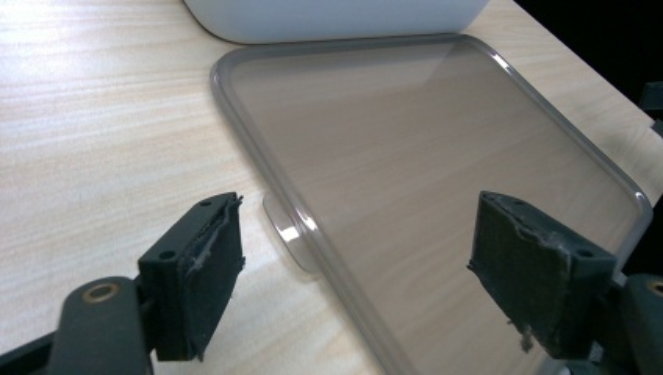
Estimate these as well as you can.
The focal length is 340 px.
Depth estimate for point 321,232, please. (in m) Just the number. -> 0.163
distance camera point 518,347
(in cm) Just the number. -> 16.8
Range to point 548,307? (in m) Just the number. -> 0.070
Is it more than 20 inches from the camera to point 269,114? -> No
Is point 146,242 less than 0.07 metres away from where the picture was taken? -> No
